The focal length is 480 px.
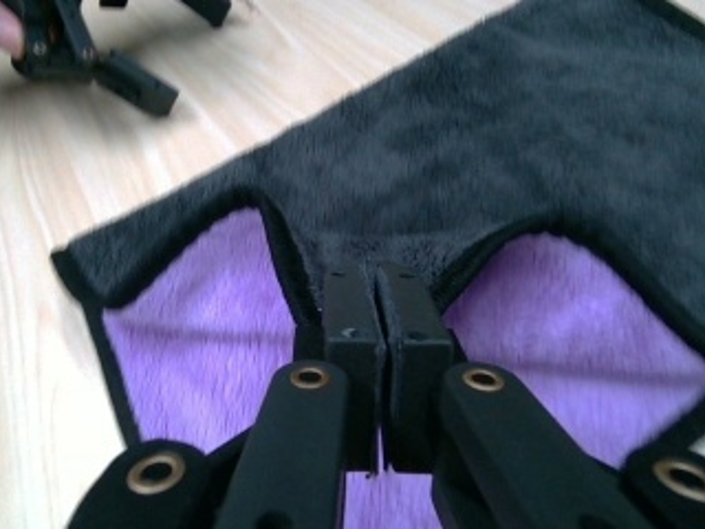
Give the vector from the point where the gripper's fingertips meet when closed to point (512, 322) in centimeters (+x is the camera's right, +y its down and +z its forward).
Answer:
(5.1, 1.3, 5.0)

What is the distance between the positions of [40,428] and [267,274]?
104 mm

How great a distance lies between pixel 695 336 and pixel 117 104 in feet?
1.02

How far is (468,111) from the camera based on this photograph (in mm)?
223

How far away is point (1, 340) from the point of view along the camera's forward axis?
19.9 centimetres

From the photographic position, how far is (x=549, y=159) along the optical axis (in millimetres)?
203

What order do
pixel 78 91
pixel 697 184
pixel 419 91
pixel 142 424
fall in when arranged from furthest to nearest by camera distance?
pixel 78 91
pixel 419 91
pixel 697 184
pixel 142 424

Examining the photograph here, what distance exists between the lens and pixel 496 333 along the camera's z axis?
163 millimetres

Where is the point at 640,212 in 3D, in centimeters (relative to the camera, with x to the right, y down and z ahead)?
(10.5, -1.9, 18.3)

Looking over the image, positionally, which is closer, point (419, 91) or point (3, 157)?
point (419, 91)

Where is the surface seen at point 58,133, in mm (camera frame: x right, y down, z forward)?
(-181, -81, 282)

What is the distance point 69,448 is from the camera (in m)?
0.17

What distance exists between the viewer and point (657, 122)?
0.21 metres

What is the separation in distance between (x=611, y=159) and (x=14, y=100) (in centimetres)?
36.2

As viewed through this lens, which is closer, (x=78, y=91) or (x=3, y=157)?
(x=3, y=157)

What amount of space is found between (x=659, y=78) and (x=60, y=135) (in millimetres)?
320

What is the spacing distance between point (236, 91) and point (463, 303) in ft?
0.63

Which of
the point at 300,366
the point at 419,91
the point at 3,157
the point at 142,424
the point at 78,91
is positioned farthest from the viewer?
the point at 78,91

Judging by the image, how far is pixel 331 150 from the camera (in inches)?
8.85

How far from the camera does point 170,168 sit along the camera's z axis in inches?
9.77

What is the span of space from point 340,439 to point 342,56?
268mm

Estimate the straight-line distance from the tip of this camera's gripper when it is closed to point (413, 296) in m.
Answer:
0.02

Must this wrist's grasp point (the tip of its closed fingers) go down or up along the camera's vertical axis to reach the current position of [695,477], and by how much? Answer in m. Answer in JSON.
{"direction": "down", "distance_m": 0.018}

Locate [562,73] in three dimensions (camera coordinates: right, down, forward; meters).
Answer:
(0.097, -0.089, 0.228)

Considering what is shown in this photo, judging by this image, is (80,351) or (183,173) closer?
(80,351)

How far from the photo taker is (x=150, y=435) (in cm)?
16.2

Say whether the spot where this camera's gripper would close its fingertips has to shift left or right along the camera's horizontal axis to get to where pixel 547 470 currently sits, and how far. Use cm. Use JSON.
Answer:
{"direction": "right", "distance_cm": 2.0}
